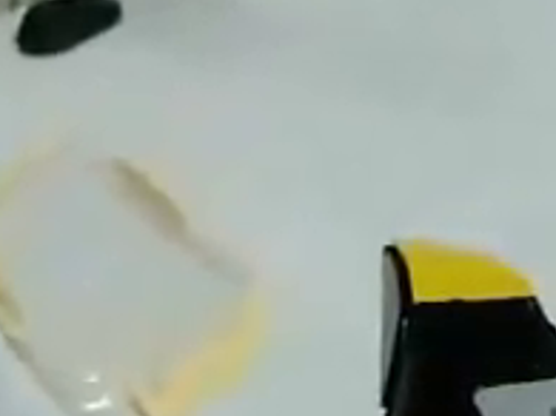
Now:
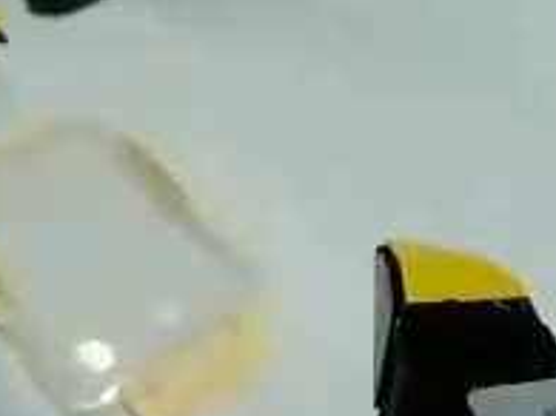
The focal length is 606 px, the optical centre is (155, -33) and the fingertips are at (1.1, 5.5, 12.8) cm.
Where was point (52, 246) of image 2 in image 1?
[54, 264]
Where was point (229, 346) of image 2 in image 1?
[228, 350]
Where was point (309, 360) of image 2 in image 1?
[306, 361]
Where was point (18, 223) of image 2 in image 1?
[21, 242]
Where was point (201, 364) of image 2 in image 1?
[202, 368]
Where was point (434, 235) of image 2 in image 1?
[441, 234]
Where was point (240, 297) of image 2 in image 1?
[237, 305]
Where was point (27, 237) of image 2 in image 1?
[29, 254]
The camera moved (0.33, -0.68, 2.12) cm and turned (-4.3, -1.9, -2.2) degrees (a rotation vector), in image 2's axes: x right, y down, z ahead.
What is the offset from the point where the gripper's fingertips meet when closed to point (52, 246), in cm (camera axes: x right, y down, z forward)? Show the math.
Match in image 1: (54, 264)
Lens distortion: too large to triangulate
Depth ≈ 27.5 cm
Right of the camera ≈ -5.1 cm
Down from the camera ≈ 13.9 cm
From the fingertips = (right, down, depth) - fingertips = (-5.1, 13.9, 27.5) - (1.1, 5.5, 12.8) = (-6.2, 8.4, 14.7) cm
Between the fingers? no
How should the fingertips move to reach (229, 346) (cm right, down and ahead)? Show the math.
Match in image 1: (228, 350)
Lens distortion: noticeable, but triangulation still works here
Corrected for the turn = (228, 350) rotated by (4.3, 1.9, 2.2) degrees = (232, 293)
Parallax in y = 293 - 346 = -53 px
Pixels from centre = 293 - (-33) = 326 px
Depth = (focal length × move down - pixels from centre × move ahead) / parallax = (606 × (-0.68) - 326 × 2.12) / (-53) = (-412.08 - 691.12) / (-53) = -1103.2 / (-53) = 20.8 cm
Right of the camera ≈ 3.0 cm
Down from the camera ≈ 15.2 cm
From the fingertips = (right, down, depth) - fingertips = (3.0, 15.2, 20.8) - (1.1, 5.5, 12.8) = (1.9, 9.7, 8.0) cm
Between the fingers? no
